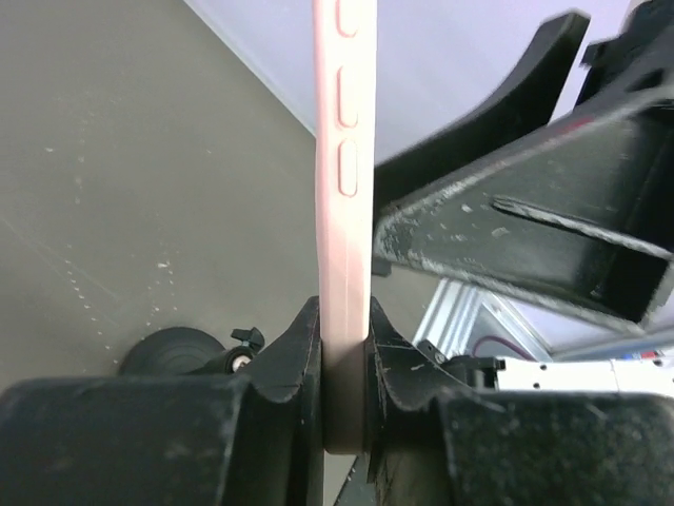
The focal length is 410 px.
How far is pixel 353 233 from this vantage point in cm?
8.7

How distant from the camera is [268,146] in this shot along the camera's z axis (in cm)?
59.4

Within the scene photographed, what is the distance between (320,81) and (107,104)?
19.86 inches

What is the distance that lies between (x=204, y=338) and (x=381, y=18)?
481mm

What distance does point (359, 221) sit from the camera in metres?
0.086

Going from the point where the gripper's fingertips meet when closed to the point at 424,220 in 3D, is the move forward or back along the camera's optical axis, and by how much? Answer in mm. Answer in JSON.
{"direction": "back", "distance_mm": 39}

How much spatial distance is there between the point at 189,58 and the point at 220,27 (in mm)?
123

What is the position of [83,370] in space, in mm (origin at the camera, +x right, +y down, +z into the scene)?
(-232, 105, 366)

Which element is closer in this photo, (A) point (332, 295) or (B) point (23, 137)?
(A) point (332, 295)

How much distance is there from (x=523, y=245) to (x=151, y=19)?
2.090 feet

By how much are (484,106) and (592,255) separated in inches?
3.10

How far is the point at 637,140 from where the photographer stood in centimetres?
10.9

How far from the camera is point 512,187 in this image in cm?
11.0

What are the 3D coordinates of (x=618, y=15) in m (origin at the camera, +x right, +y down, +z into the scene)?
(0.308, -0.266, 0.454)

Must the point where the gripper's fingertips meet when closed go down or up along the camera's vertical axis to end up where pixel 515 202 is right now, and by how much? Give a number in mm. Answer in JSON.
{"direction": "up", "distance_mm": 33}

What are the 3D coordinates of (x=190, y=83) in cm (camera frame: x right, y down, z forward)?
(-20.8, -23.2, 55.8)

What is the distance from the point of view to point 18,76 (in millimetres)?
434

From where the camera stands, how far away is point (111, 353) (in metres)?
0.383

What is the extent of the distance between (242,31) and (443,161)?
640 millimetres

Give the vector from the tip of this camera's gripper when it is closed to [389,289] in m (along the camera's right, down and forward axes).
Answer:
(0.069, 0.034, 0.469)

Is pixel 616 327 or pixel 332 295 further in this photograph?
pixel 616 327

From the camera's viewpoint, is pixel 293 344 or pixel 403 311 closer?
pixel 293 344

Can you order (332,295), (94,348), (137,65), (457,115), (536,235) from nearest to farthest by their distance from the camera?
(332,295) < (536,235) < (94,348) < (137,65) < (457,115)

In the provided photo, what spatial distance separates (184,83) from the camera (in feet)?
1.816

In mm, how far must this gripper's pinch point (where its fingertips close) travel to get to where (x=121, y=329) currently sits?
331

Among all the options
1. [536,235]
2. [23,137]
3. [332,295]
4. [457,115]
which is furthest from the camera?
[457,115]

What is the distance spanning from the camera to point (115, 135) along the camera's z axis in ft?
1.537
